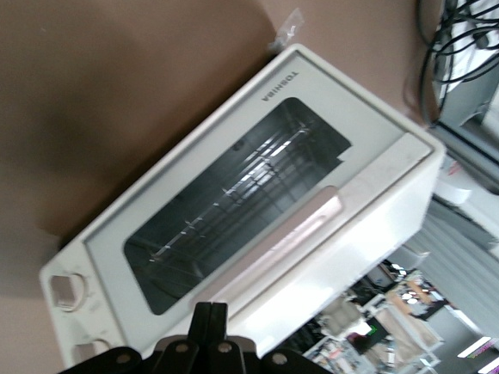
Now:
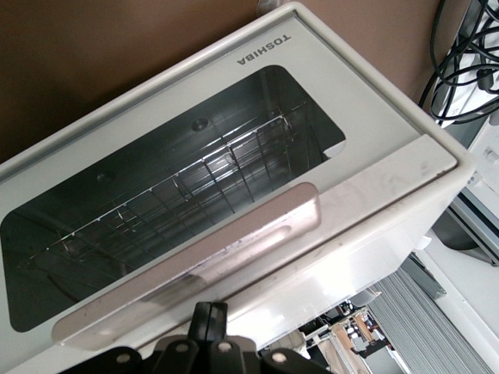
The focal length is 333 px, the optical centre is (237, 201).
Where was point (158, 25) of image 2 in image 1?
[199, 84]
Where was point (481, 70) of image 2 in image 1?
[475, 34]
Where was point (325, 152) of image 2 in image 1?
[339, 157]
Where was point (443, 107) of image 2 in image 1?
[446, 71]
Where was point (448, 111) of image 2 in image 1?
[453, 73]
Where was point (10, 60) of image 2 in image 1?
[107, 135]
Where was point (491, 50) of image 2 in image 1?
[480, 14]
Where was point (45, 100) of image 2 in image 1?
[129, 155]
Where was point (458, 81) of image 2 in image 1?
[455, 48]
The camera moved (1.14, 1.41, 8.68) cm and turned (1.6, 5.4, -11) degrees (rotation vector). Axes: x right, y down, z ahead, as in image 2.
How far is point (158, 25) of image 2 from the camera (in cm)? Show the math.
Same point in image 1: (199, 84)
Lens distortion: small
Without the rotation = (199, 84) rotated by (-1.6, -5.4, 11) degrees = (190, 85)
Shift in y = 85 - 25 = 60 px
Pixels from centre = 85 - 201 = -116 px
Depth = (focal length × move down - pixels from centre × move ahead) / shift = (333 × 1.41 - (-116) × 8.68) / 60 = (469.53 - (-1006.88)) / 60 = 1476.41 / 60 = 24.6 cm
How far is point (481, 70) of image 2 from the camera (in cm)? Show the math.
Same point in image 1: (475, 34)
Lens distortion: small
Without the rotation = (475, 34) rotated by (-1.6, -5.4, 11) degrees = (452, 97)
Shift in x = 452 - 481 = -29 px
Pixels from centre = 452 - 237 = 215 px
Depth = (focal length × move right - pixels from centre × move ahead) / shift = (333 × 1.14 - 215 × 8.68) / (-29) = (379.62 - 1866.2) / (-29) = -1486.58 / (-29) = 51.3 cm
